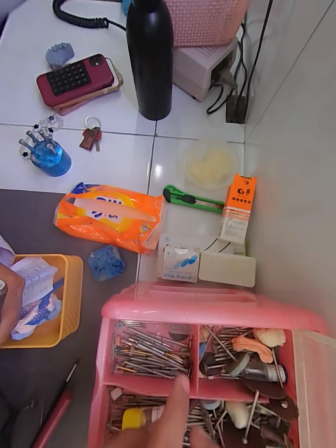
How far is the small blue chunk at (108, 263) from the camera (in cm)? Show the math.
Edge pixels: (91, 274), (122, 260)
Physical size ≈ 6.0 cm
Size in pixels = √((122 - 91)² + (274 - 260)²) = 34 px
Focal length ≈ 200 px
Distance = focal length · physical size / size in pixels = 200 · 6.0 / 34 = 35.3 cm
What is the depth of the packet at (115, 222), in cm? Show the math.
Edge pixels: (57, 205), (162, 226)
Physical size ≈ 18.6 cm
Size in pixels = √((162 - 57)² + (226 - 205)²) = 107 px
Distance = focal length · physical size / size in pixels = 200 · 18.6 / 107 = 34.8 cm
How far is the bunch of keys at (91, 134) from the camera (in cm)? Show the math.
Edge pixels: (95, 117), (88, 151)
Physical size ≈ 7.3 cm
Size in pixels = √((95 - 88)² + (151 - 117)²) = 35 px
Distance = focal length · physical size / size in pixels = 200 · 7.3 / 35 = 41.7 cm
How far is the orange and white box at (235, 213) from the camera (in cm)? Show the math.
Edge pixels: (244, 176), (230, 242)
Physical size ≈ 11.7 cm
Size in pixels = √((244 - 230)² + (242 - 176)²) = 67 px
Distance = focal length · physical size / size in pixels = 200 · 11.7 / 67 = 34.9 cm
